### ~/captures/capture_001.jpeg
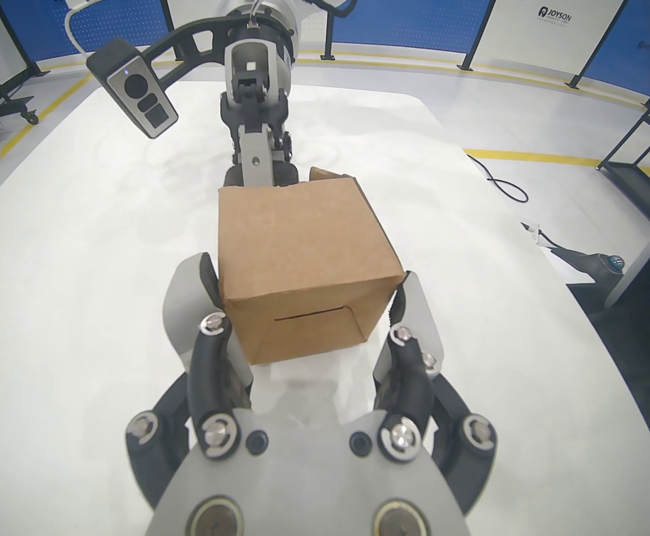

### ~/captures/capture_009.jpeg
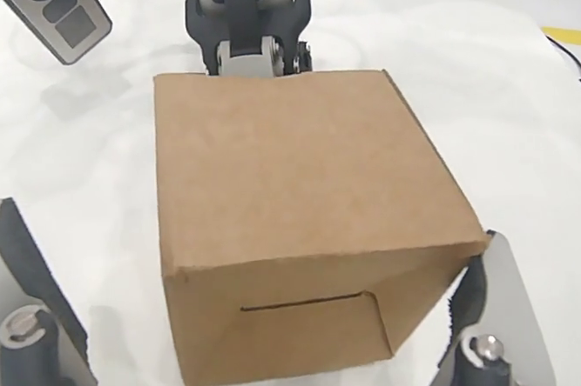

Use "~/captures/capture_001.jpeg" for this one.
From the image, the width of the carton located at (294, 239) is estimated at 79 mm.
